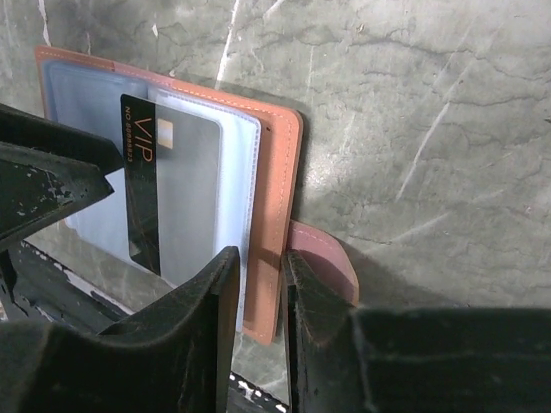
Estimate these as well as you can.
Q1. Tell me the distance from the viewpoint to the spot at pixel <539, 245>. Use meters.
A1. about 0.102 meters

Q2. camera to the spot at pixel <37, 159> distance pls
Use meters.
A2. about 0.137 meters

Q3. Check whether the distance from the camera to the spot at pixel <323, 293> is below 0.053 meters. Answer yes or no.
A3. no

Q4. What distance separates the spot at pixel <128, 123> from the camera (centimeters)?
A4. about 16.9 centimeters

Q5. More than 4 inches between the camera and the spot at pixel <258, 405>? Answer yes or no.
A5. yes

